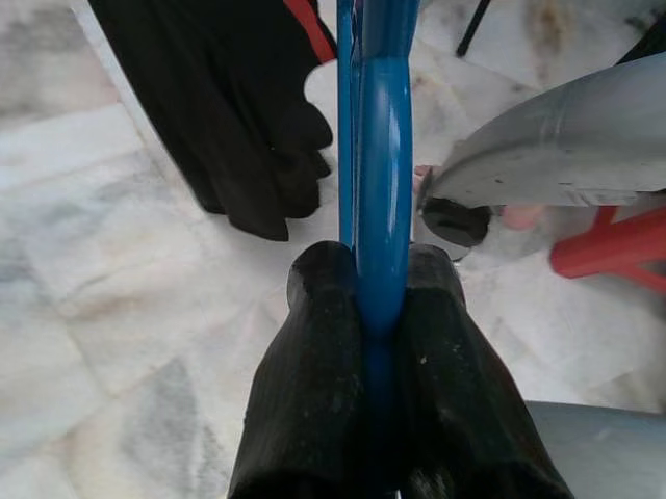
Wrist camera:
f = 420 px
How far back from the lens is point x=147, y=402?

About 720 mm.

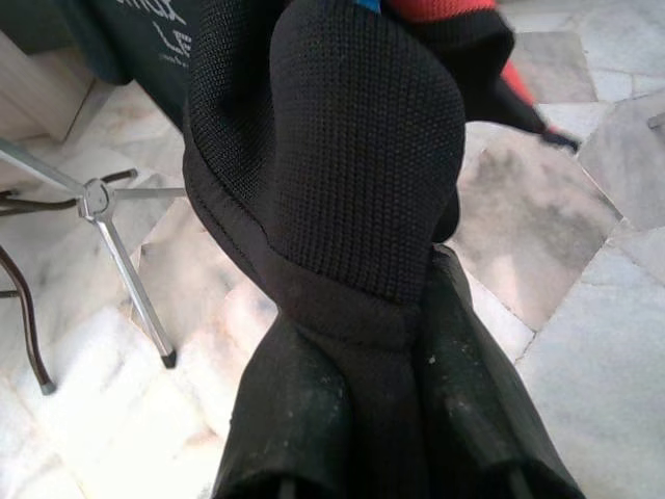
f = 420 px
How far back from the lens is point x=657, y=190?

About 777 mm.

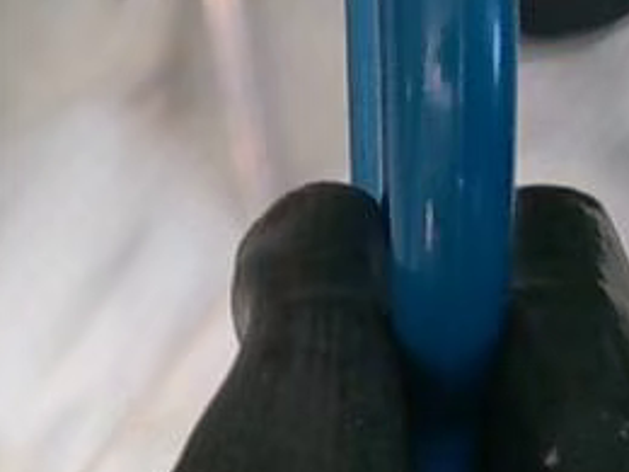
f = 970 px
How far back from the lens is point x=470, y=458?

About 69 mm.

